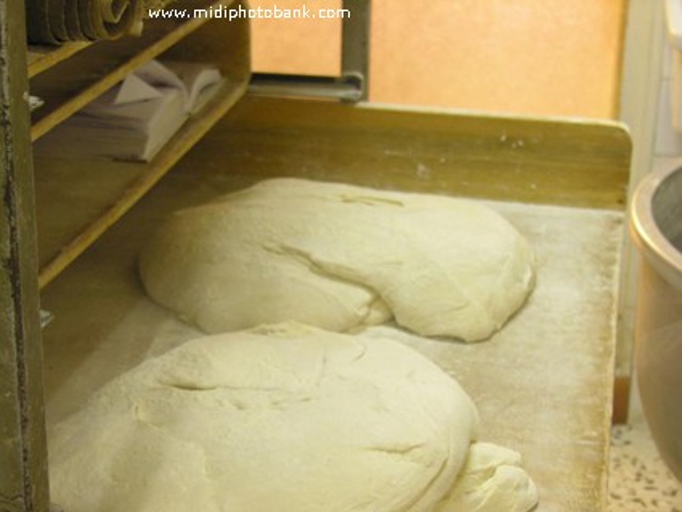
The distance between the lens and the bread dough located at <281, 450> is 6.3 ft.
